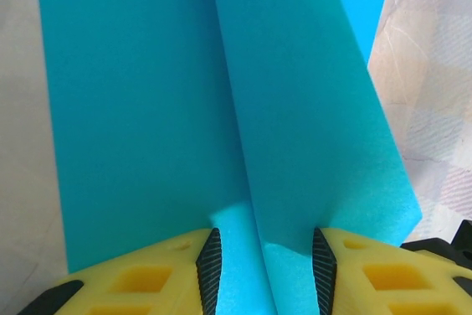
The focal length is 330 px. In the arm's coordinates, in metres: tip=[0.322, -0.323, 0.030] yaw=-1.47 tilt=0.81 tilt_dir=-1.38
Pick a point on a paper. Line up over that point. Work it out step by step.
Paper: pixel (276, 85)
Spot straight below the gripper: (264, 243)
Gap right in the image ~ 0.005 m
Gap up in the image ~ 0.045 m
Image right, in the arm's axes = (cos(yaw), sin(yaw)) = (cos(-1.47), sin(-1.47)) = (0.101, -0.995)
Image up, in the arm's axes = (-sin(yaw), cos(yaw)) = (0.995, 0.101)
Move = gap right * image right + gap up * image up = 0.005 * (0.101, -0.995) + 0.045 * (0.995, 0.101) = (0.045, 0.000) m
New position = tip + move = (0.322, -0.323) + (0.045, 0.000) = (0.367, -0.323) m
Length of the move = sqrt(0.045**2 + 0.000**2) = 0.045 m
Lined up to begin with (within 0.02 m)? 0.045 >= 0.02, so no
